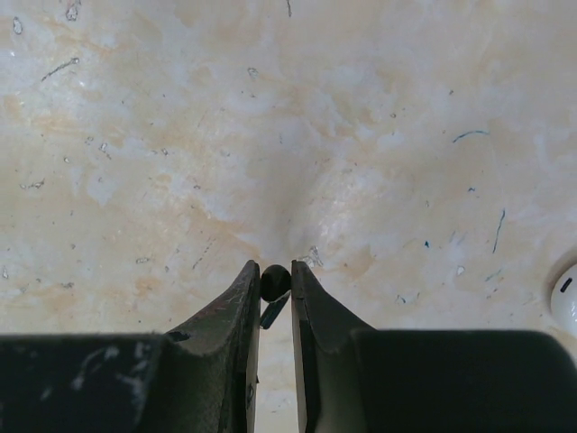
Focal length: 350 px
depth to the black earbud seen at (274, 281) ... 0.140 meters.
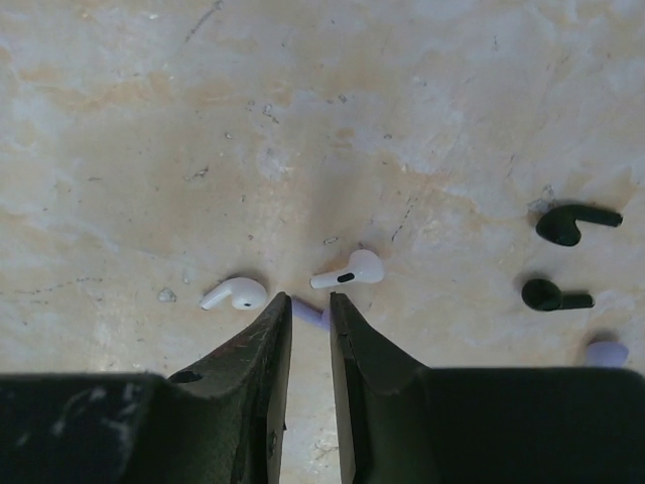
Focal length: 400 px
depth to the surface at (149, 296) ... 0.191 meters.
